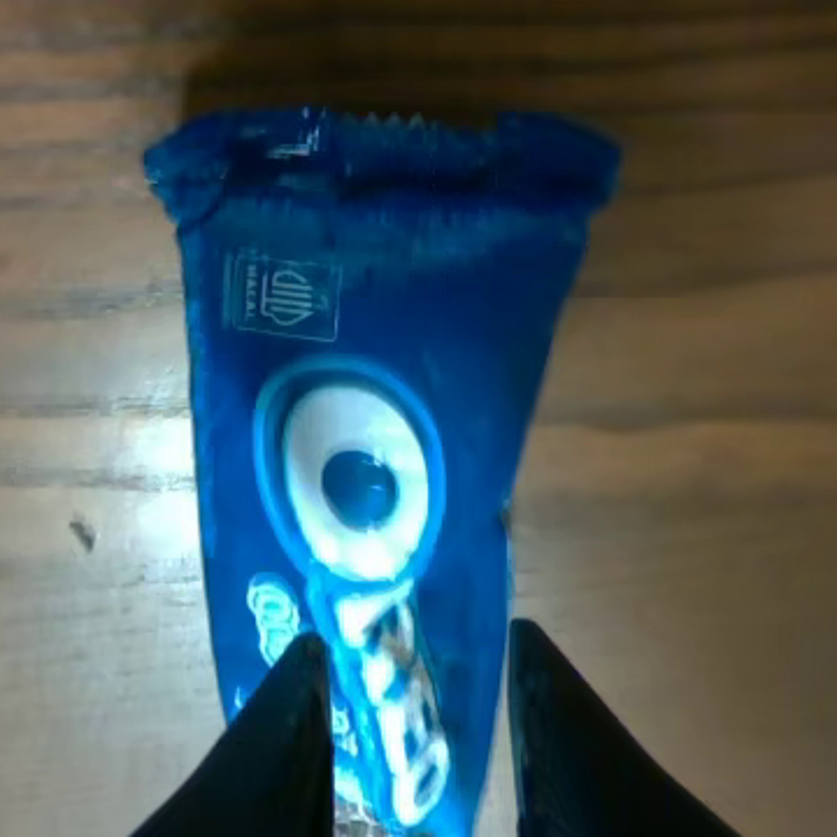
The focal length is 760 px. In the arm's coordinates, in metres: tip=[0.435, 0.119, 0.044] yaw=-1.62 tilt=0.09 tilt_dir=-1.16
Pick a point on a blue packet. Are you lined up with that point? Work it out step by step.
Blue packet: at (382, 235)
Where the gripper would land: (389, 620)
Error right in the picture ~ -0.001 m
Error up in the picture ~ 0.052 m
Picture right, in the arm's axes = (cos(yaw), sin(yaw)) = (cos(-1.62), sin(-1.62)) = (-0.049, -0.999)
Picture up, in the arm's axes = (-sin(yaw), cos(yaw)) = (0.999, -0.049)
Move = error right * picture right + error up * picture up = -0.001 * (-0.049, -0.999) + 0.052 * (0.999, -0.049) = (0.052, -0.002) m
New position = tip + move = (0.435, 0.119) + (0.052, -0.002) = (0.487, 0.117) m
Distance to move = sqrt(0.052**2 + (-0.002)**2) = 0.052 m
Lined up (within 0.02 m)? 0.052 >= 0.02, so no
